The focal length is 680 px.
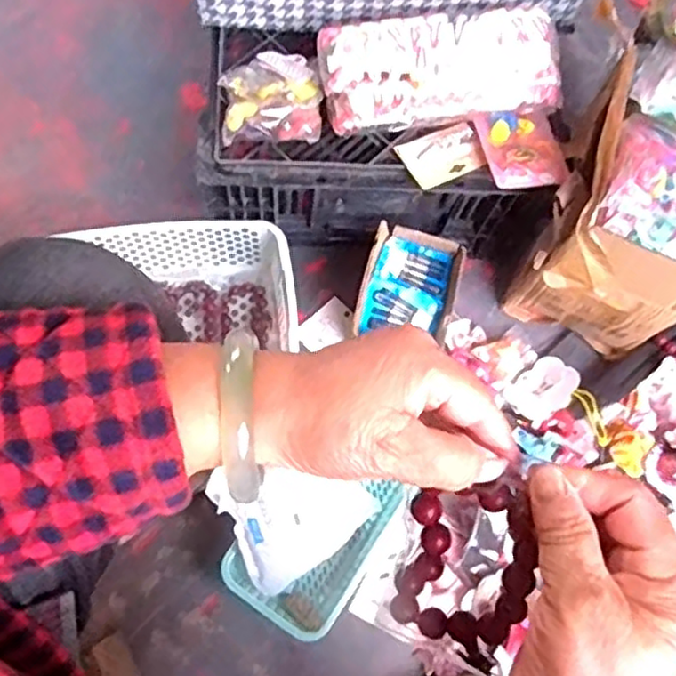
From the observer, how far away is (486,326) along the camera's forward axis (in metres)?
0.861

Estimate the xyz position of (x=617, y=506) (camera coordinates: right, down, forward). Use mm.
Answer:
(112, 68, 275)

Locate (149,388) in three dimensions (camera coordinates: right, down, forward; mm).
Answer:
(-73, 20, 266)

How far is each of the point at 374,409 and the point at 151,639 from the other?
0.587 meters

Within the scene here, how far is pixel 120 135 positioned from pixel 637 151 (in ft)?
2.129

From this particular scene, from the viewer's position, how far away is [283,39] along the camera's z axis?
74.0 centimetres

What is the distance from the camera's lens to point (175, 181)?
2.880ft

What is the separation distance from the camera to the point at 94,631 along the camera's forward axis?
0.727 metres

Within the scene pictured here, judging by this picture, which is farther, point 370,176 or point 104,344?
point 370,176

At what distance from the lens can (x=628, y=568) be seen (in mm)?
263

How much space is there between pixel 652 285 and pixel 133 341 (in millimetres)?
538

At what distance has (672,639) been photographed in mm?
248

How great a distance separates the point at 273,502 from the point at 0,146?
2.055 feet

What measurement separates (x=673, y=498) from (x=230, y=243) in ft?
1.967

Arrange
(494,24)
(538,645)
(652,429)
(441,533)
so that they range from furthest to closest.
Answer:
(652,429)
(494,24)
(441,533)
(538,645)

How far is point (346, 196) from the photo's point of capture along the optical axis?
74.7 centimetres

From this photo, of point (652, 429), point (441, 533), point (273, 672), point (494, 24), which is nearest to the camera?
point (441, 533)

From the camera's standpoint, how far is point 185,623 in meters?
0.738

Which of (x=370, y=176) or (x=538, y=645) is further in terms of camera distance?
(x=370, y=176)

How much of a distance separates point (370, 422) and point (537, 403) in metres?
0.585

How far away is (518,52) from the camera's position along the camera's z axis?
65.9 cm

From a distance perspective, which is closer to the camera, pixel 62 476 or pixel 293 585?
pixel 62 476

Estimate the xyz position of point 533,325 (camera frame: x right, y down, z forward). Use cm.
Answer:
(24.4, -1.6, 85.4)
